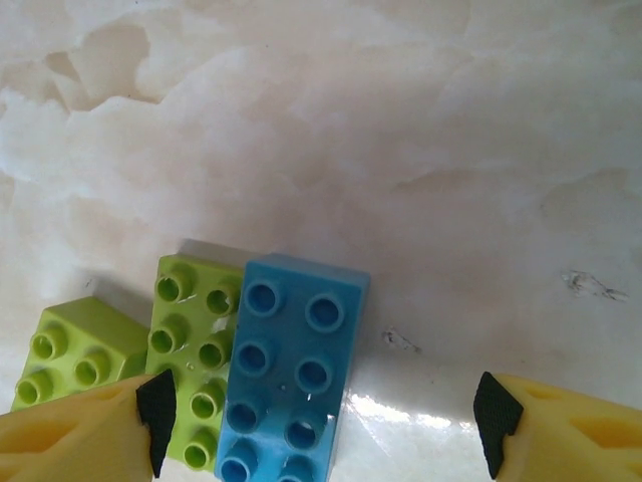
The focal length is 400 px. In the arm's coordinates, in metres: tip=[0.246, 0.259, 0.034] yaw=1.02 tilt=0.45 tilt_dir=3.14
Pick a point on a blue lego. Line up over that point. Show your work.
Blue lego: pixel (302, 306)
Spot straight below the gripper: (328, 385)
Error right in the picture ≈ -0.007 m
Error up in the picture ≈ 0.019 m
Picture right, in the arm's axes = (cos(yaw), sin(yaw)) = (cos(1.02), sin(1.02)) = (0.523, 0.852)
Picture up, in the arm's axes = (-sin(yaw), cos(yaw)) = (-0.852, 0.523)
Move = error right * picture right + error up * picture up = -0.007 * (0.523, 0.852) + 0.019 * (-0.852, 0.523) = (-0.020, 0.004) m
Goal = tip + move = (0.246, 0.259) + (-0.020, 0.004) = (0.226, 0.263) m
Length of the move = sqrt((-0.020)^2 + 0.004^2) = 0.02040 m
Lined up already (within 0.02 m)? 0.02040 >= 0.02, so no
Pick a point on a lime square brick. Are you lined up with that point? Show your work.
Lime square brick: pixel (87, 345)
Spot straight below the gripper: (328, 385)
Error right in the picture ≈ -0.074 m
Error up in the picture ≈ 0.004 m
Picture right, in the arm's axes = (cos(yaw), sin(yaw)) = (cos(1.02), sin(1.02)) = (0.523, 0.852)
Picture up, in the arm's axes = (-sin(yaw), cos(yaw)) = (-0.852, 0.523)
Move = error right * picture right + error up * picture up = -0.074 * (0.523, 0.852) + 0.004 * (-0.852, 0.523) = (-0.042, -0.061) m
Goal = tip + move = (0.246, 0.259) + (-0.042, -0.061) = (0.204, 0.198) m
Length of the move = sqrt((-0.042)^2 + (-0.061)^2) = 0.074 m
Lined up (within 0.02 m)? 0.074 >= 0.02, so no
